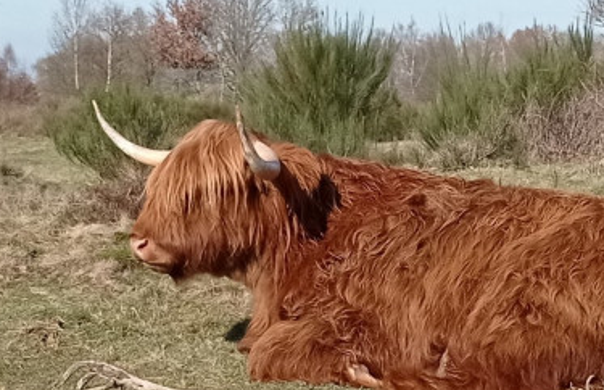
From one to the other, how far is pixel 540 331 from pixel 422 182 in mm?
1229

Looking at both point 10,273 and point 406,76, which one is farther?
point 406,76

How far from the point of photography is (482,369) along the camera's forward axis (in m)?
4.33

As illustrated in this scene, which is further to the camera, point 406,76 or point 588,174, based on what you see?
point 406,76

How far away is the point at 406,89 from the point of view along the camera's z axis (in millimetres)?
16057

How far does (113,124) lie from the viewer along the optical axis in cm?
1214

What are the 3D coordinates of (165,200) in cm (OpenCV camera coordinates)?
(-62, 3, 510)

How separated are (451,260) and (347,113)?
236 inches

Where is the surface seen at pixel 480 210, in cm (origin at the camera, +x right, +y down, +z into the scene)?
(76, 6, 491)

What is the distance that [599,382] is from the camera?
4327mm

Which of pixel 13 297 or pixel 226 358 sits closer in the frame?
pixel 226 358

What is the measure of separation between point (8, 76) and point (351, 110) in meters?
56.2

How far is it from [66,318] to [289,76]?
416 centimetres

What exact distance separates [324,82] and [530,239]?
6.00 m

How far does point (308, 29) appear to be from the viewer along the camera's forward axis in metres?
10.5

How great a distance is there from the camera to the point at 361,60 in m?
10.7

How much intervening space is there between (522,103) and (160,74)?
8.81 m

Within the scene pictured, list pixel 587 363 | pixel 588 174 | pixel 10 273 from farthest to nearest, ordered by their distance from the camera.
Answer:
pixel 588 174 → pixel 10 273 → pixel 587 363

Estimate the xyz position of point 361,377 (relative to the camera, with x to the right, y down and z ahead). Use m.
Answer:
(0.24, 0.76, 4.77)

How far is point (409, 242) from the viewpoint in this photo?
493cm

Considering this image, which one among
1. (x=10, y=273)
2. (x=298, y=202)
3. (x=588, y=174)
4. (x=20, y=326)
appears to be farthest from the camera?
(x=588, y=174)

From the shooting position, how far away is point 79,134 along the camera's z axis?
1224cm

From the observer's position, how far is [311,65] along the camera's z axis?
34.1 feet
